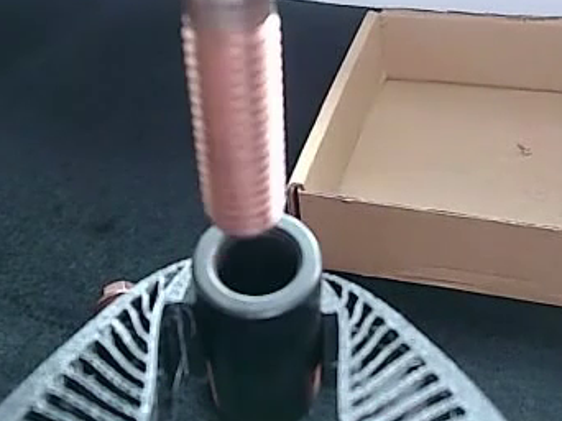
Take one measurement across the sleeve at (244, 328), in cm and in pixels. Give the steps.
Actual size ≈ 2.0 cm
Edge pixels: (196, 328), (322, 328)
Apparent size = 322 − 196 = 126 px
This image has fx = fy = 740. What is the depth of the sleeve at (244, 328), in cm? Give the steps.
Depth = focal length × actual size / apparent size = 740 × 2.0 / 126 = 11.7 cm
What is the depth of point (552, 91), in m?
0.387
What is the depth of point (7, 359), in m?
0.278
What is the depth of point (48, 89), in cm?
43.1
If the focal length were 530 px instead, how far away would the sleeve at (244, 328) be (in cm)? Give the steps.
Depth = focal length × actual size / apparent size = 530 × 2.0 / 126 = 8.4 cm
